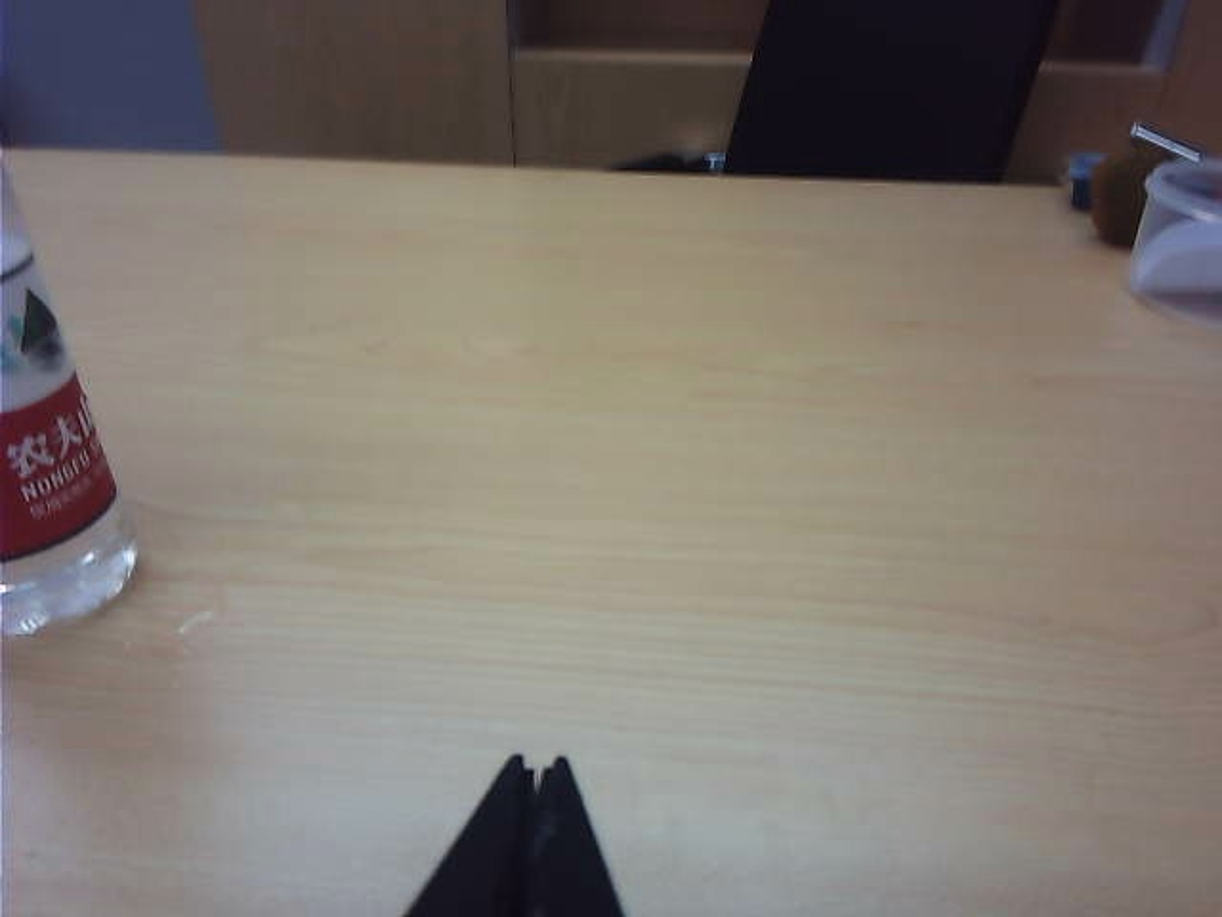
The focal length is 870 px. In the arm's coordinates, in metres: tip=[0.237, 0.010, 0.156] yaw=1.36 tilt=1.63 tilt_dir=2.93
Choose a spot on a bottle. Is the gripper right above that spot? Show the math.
Bottle: pixel (48, 469)
Spot straight below the gripper: below the picture
Offset right in the picture ≈ -0.179 m
Offset up in the picture ≈ 0.175 m
Picture right, in the arm's axes = (cos(yaw), sin(yaw)) = (cos(1.36), sin(1.36)) = (0.209, 0.978)
Picture up, in the arm's axes = (-sin(yaw), cos(yaw)) = (-0.978, 0.209)
Move = offset right · picture right + offset up · picture up = -0.179 · (0.209, 0.978) + 0.175 · (-0.978, 0.209) = (-0.209, -0.138) m
New position = tip + move = (0.237, 0.010) + (-0.209, -0.138) = (0.028, -0.128) m
Distance to move = √((-0.209)² + (-0.138)²) = 0.250 m
Lined up (within 0.02 m)? 0.250 ≥ 0.02, so no
